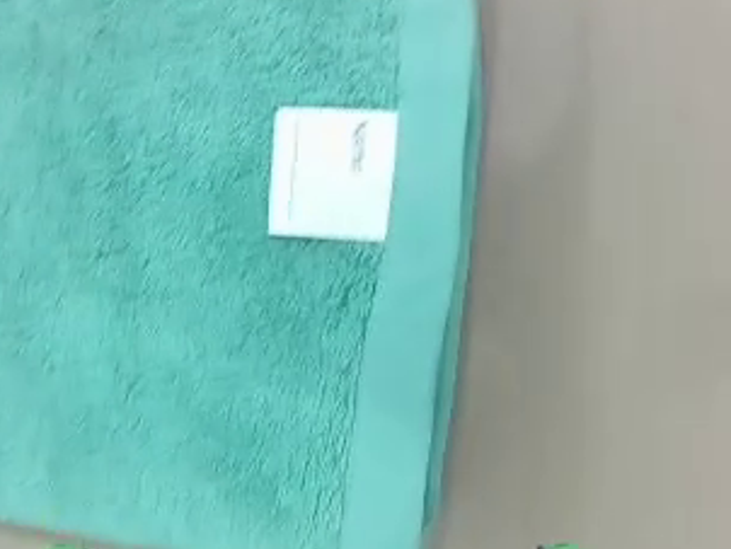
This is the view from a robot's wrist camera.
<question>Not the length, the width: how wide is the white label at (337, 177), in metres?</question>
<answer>0.031m</answer>
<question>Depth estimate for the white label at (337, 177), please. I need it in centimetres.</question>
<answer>21.7cm</answer>
